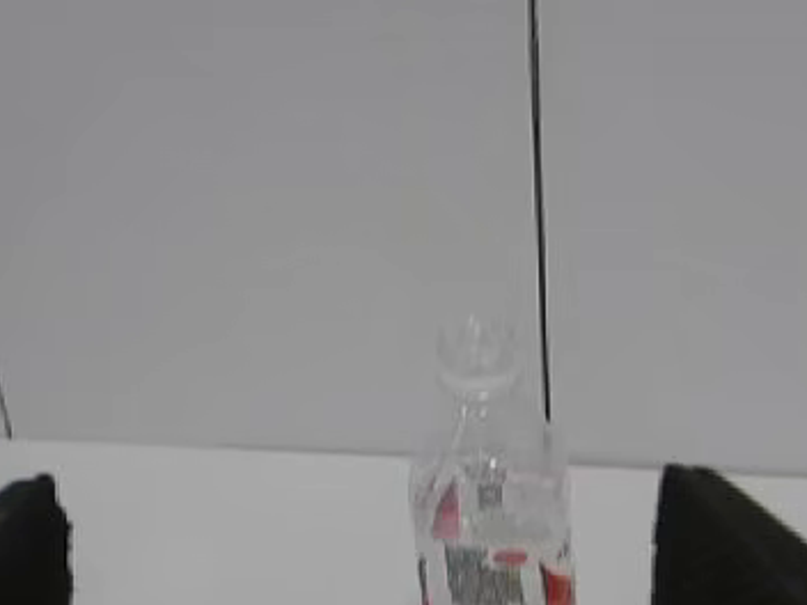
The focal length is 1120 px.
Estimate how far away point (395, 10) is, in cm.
56.9
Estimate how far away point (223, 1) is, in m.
0.589
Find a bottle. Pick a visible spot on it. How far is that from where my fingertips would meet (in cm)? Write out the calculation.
Where the fingertips would meet: pixel (354, 549), depth ≈ 12.1 cm
Bottle: pixel (498, 596), depth ≈ 38.5 cm
Ahead = object depth - fingertip depth = 38.5 - 12.1 = 26.4 cm
Right of the fingertips ≈ 4.7 cm
Down from the fingertips ≈ 7.2 cm
Distance = sqrt(ahead^2 + right^2 + down^2) = sqrt(26.4^2 + 4.7^2 + 7.2^2) = 27.8 cm
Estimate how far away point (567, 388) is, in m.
0.644
